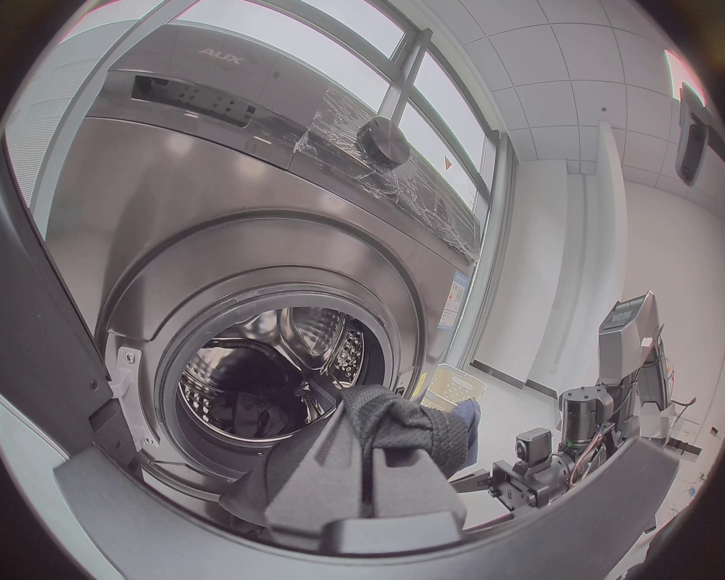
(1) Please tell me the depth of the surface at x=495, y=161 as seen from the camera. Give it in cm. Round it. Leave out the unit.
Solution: 180
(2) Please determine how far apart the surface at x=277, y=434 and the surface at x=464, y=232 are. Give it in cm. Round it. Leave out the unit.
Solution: 54
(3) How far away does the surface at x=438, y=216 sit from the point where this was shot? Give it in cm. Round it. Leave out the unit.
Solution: 25
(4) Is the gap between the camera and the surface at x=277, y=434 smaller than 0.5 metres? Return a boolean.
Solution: True
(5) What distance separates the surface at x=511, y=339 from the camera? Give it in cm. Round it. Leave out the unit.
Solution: 185
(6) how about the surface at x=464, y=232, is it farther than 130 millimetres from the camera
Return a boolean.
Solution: True
